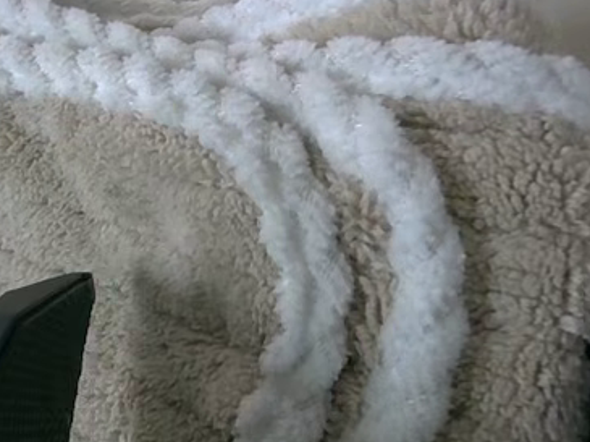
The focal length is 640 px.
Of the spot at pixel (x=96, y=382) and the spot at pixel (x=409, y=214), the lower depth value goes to the spot at pixel (x=409, y=214).
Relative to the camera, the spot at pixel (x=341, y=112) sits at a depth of 0.079 metres.
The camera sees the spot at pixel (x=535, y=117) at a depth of 0.081 metres.
